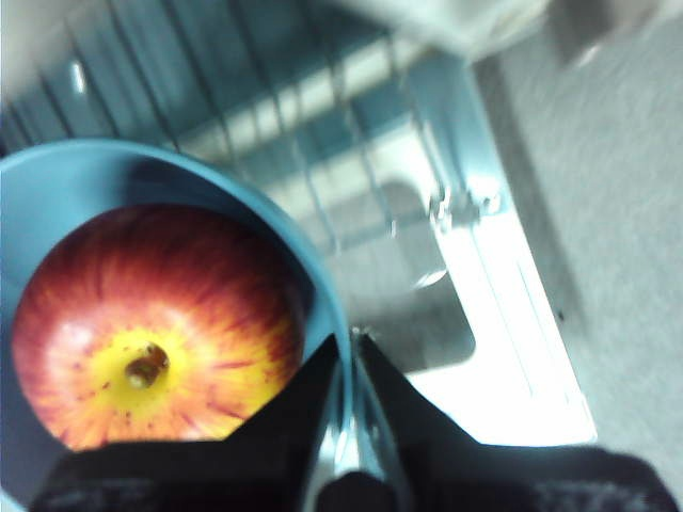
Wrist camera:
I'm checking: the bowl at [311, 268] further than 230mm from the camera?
No.
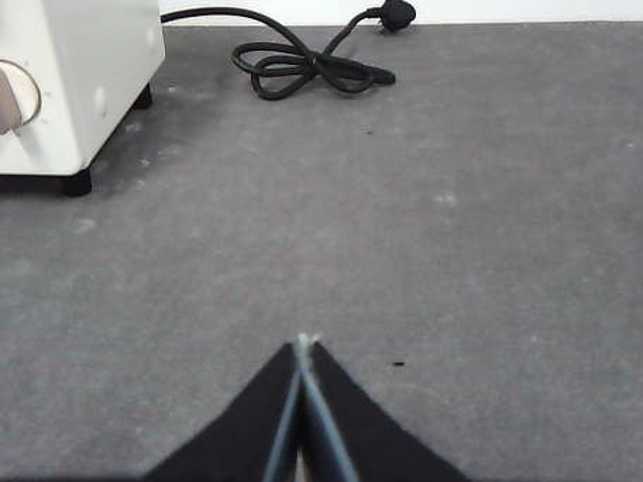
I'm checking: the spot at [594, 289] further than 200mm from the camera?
Yes.
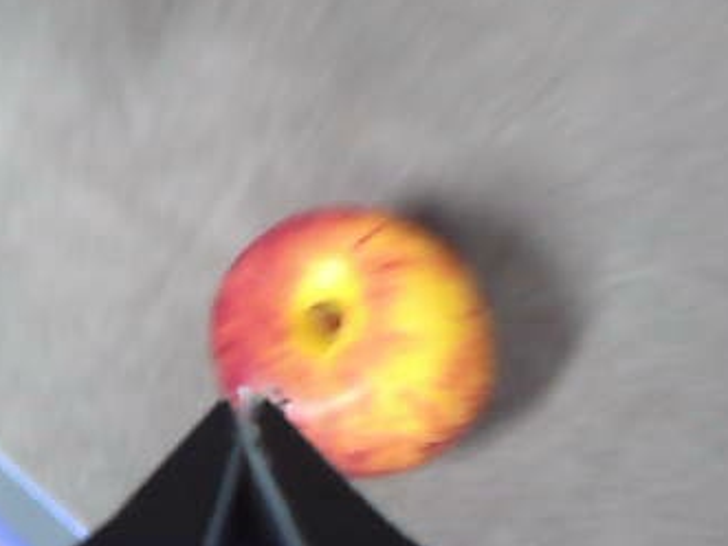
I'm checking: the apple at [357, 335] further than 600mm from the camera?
No.
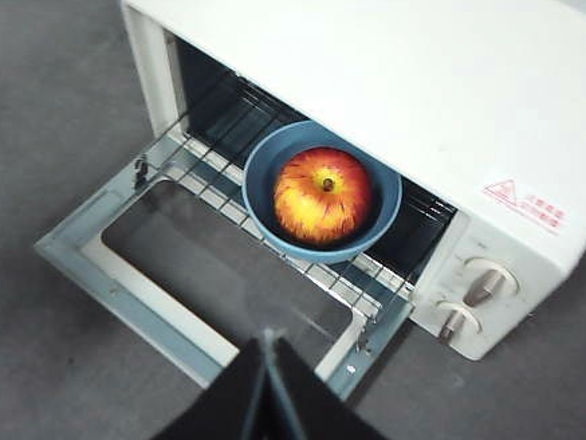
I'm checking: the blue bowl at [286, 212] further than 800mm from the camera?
No.
